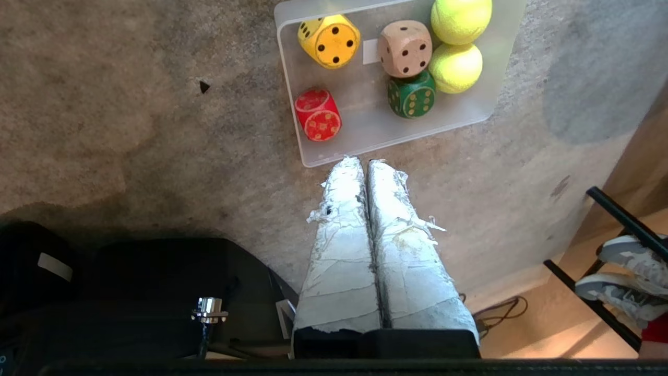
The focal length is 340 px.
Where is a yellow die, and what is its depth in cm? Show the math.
Pixel: (330, 41)
Edges: (310, 56), (348, 19)
Size in the image = √((348 − 310)² + (56 − 19)²) = 53 px
Actual size ≈ 5.3 cm
Depth = focal length × actual size ÷ size in the image = 340 × 5.3 ÷ 53 = 34.0 cm
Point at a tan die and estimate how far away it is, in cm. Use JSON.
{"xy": [405, 49], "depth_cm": 37.5}
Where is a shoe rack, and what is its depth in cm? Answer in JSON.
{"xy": [628, 221], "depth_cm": 82.2}
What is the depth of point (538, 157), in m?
0.71
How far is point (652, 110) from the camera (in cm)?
73.0
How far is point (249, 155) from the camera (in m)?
0.48
